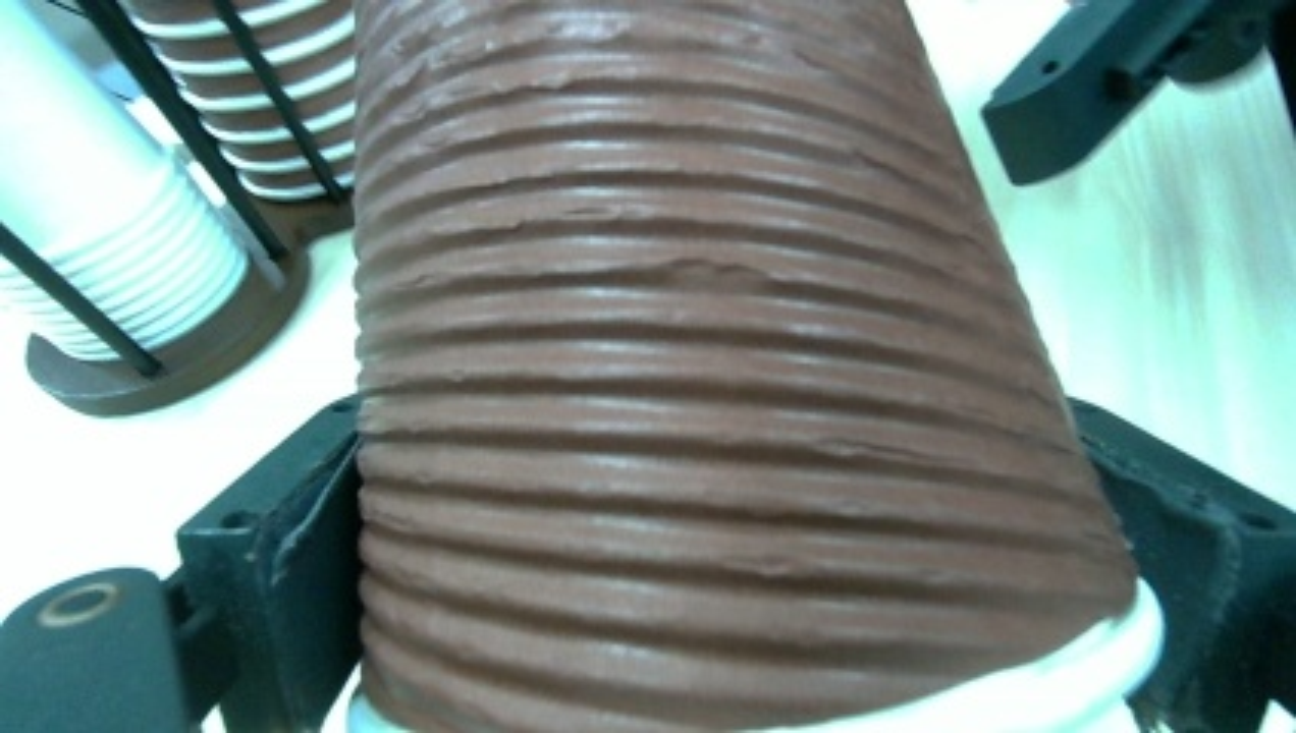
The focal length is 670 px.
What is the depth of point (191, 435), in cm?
23.0
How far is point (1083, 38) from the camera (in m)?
0.115
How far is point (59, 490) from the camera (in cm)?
22.2
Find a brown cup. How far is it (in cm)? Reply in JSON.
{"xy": [704, 380], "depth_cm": 5.0}
